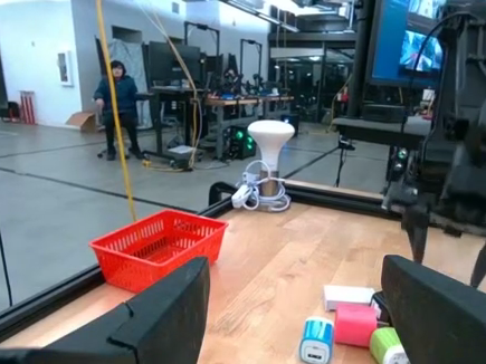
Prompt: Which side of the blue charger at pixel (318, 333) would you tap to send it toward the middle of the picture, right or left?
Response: right

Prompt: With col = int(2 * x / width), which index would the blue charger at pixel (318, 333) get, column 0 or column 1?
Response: column 1

